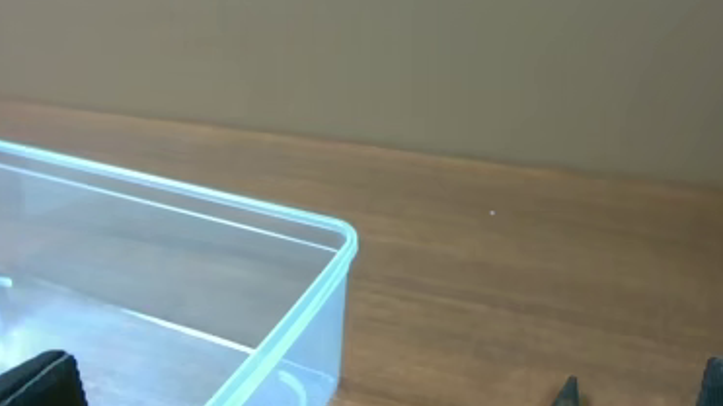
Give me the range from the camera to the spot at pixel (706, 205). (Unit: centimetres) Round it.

54 centimetres

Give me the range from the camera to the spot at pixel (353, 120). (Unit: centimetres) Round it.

66 centimetres

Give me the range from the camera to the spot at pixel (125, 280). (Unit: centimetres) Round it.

41 centimetres

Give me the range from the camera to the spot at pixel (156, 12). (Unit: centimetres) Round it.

67 centimetres

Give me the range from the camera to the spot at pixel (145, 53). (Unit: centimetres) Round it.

70 centimetres

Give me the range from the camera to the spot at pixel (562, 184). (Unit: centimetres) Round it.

58 centimetres

